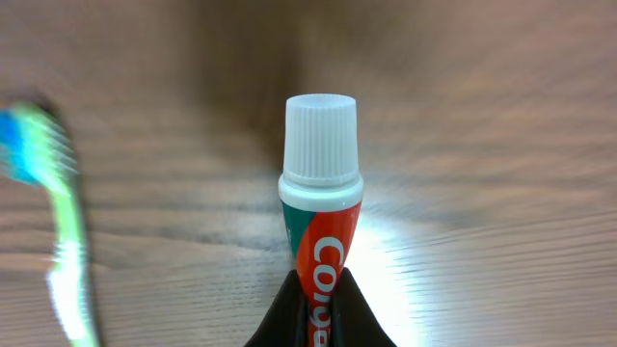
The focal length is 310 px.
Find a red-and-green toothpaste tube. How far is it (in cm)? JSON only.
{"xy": [320, 182], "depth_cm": 6.8}
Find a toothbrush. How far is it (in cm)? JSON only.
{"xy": [35, 140], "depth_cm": 12.6}
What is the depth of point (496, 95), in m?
0.131
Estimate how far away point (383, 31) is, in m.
0.123
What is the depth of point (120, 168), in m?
0.138
